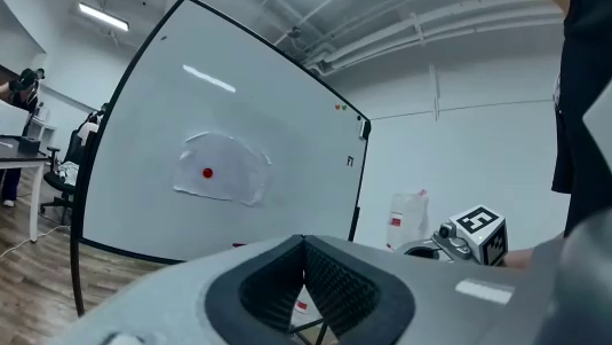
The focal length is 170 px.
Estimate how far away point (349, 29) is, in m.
2.036
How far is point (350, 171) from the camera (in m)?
1.010
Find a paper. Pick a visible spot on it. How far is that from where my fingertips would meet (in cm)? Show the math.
Where the fingertips would meet: at (315, 232), depth ≈ 11.0 cm
Paper: at (223, 167), depth ≈ 57.4 cm
Ahead = object depth - fingertip depth = 57.4 - 11.0 = 46.4 cm
Right of the fingertips ≈ -28.8 cm
Down from the fingertips ≈ -0.2 cm
Distance = sqrt(ahead^2 + right^2 + down^2) = sqrt(46.4^2 + (-28.8)^2 + (-0.2)^2) = 54.6 cm
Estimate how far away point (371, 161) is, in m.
1.809
